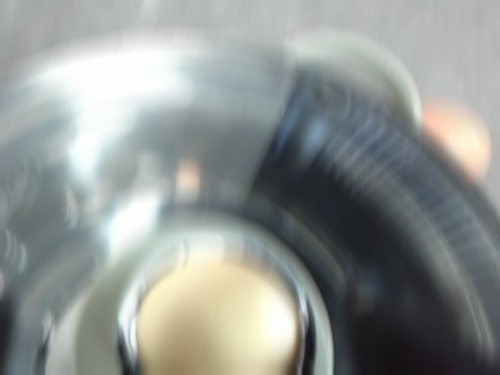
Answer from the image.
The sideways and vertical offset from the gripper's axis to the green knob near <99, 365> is 2 centimetres to the left and 2 centimetres down.
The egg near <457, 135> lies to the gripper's right.
